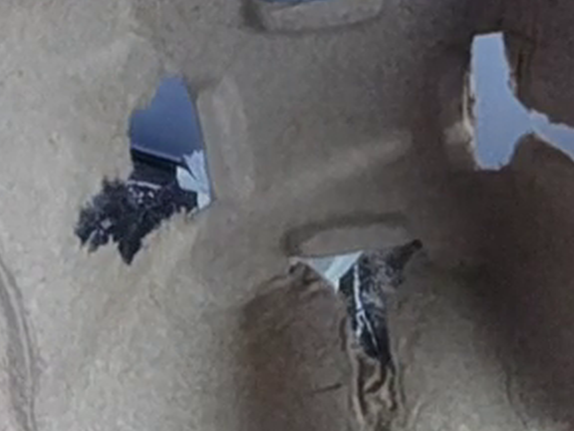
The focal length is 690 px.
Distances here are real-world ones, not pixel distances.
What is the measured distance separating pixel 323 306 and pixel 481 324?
0.077 feet

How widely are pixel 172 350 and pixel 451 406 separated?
0.039 m

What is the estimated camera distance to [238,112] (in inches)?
3.69

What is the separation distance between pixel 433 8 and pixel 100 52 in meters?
0.043

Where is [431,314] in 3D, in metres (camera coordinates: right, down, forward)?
(0.021, 0.015, 0.098)

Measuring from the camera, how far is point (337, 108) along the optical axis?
3.75 inches

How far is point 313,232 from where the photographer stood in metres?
0.105

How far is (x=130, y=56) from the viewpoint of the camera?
3.28 inches

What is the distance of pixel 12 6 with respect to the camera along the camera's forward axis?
0.218ft

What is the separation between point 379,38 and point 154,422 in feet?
0.196

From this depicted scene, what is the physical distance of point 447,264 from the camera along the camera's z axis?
0.336ft

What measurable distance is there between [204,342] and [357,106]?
4.1 cm

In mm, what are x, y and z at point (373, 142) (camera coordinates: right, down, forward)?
(13, -11, 98)

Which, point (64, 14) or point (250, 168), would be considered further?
point (250, 168)

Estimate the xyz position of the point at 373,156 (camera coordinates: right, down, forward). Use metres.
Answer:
(0.013, -0.009, 0.099)

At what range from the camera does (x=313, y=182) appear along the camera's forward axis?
10.2 centimetres

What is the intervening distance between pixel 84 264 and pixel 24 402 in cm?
1.9

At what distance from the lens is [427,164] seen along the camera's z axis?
0.098 m

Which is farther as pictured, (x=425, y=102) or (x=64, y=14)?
(x=425, y=102)

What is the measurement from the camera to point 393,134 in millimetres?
97
